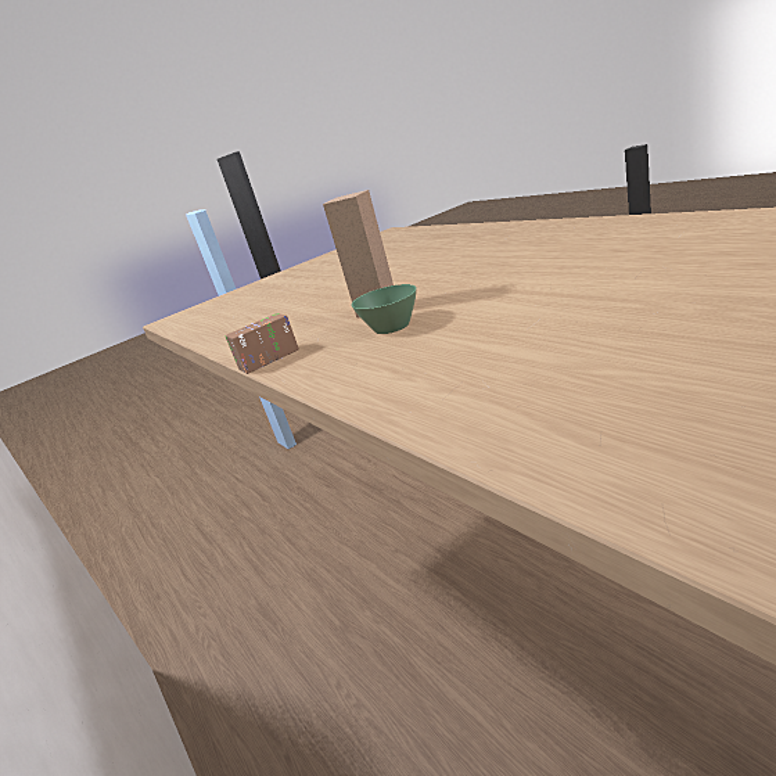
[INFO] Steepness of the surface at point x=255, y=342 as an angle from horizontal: 90 deg
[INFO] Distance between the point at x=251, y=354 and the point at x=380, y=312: 0.178 meters
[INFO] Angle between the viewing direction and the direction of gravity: 66 deg
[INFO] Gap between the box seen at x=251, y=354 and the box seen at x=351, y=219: 0.110 meters
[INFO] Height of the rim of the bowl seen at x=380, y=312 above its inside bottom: 0.037 meters
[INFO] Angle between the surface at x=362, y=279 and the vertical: 0 deg
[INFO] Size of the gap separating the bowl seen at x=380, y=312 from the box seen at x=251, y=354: 0.087 meters
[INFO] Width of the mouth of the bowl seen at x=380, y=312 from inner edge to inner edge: 0.085 meters
